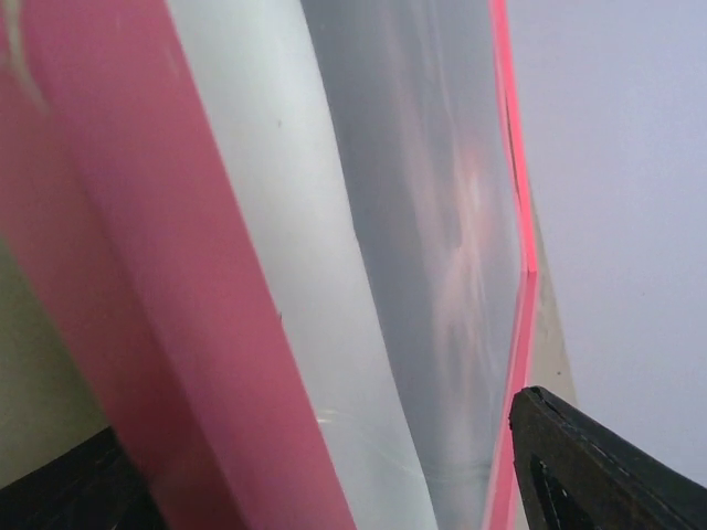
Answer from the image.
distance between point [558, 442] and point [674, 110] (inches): 21.1
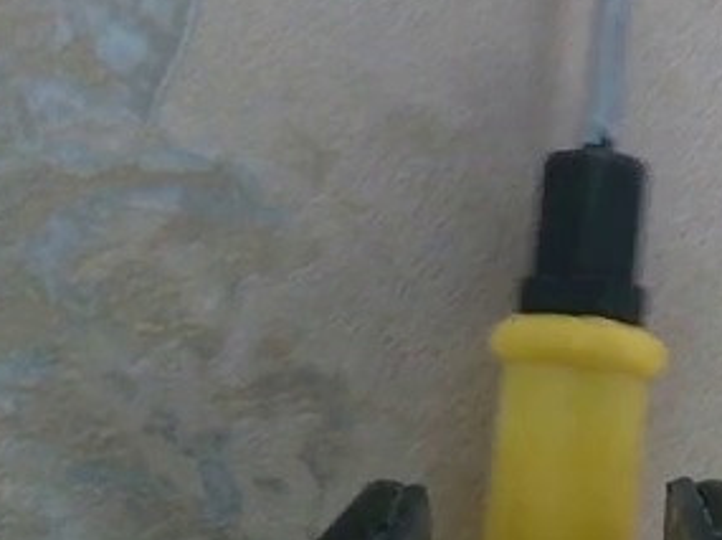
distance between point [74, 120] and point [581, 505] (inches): 2.6
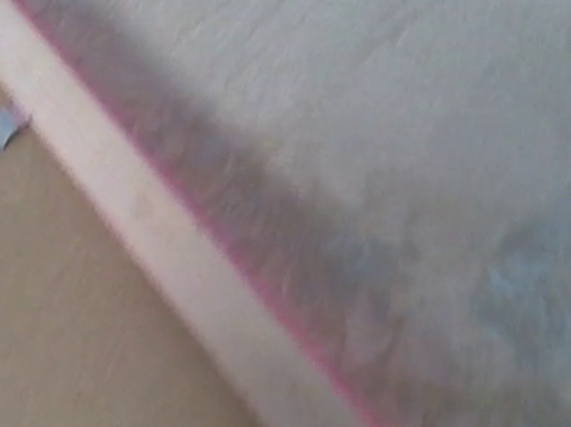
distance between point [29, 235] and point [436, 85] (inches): 3.9
